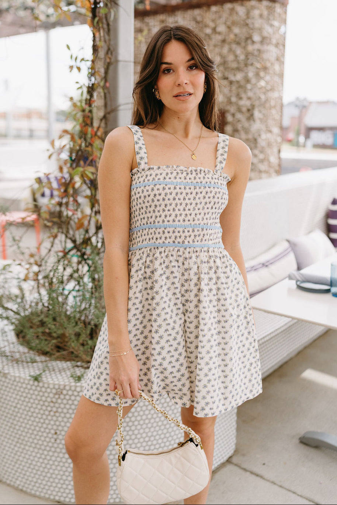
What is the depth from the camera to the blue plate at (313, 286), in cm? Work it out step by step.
Edge pixels: (296, 284), (330, 290)
Actual size parallel to the image plane ≈ 15.6 cm
Size in the image = √((330 - 296)² + (290 - 284)²) = 35 px
Focal length ≈ 480 px
Depth = focal length · actual size / size in the image = 480 · 15.6 / 35 = 213.9 cm
